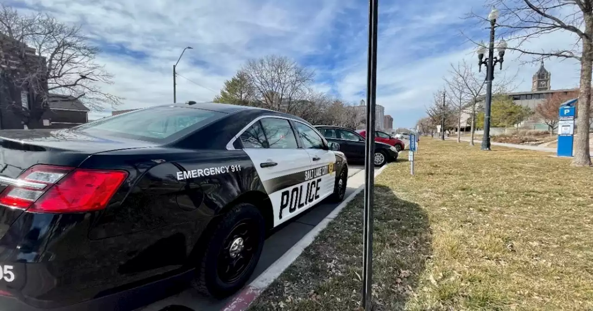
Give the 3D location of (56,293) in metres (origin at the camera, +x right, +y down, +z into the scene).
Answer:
(-1.09, 0.63, 1.29)

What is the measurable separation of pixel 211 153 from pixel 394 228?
8.54 feet

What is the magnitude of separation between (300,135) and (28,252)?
2.82 metres

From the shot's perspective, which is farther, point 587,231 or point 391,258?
point 587,231

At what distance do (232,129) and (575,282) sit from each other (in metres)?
3.09

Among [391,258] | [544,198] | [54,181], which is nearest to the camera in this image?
[54,181]

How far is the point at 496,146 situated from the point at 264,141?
80.2ft

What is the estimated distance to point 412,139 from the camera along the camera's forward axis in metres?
7.41

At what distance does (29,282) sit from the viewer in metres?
1.25

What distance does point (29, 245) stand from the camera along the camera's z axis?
1.25 metres

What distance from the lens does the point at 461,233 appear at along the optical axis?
3391 mm

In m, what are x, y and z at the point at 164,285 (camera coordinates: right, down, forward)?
(-0.79, 0.78, 1.69)

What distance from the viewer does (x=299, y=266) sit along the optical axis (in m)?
2.66

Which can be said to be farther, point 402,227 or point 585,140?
point 585,140

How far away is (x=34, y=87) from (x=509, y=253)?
34.8m

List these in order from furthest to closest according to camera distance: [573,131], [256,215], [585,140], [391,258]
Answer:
1. [573,131]
2. [585,140]
3. [391,258]
4. [256,215]

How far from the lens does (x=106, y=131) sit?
88.3 inches

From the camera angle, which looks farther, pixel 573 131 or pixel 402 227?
pixel 573 131

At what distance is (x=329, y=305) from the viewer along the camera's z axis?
6.82ft

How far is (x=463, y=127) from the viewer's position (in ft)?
257

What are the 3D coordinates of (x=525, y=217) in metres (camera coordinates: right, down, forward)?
(3.24, 0.88, 4.00)

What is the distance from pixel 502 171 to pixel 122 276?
9.20 metres

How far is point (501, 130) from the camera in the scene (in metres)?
44.3
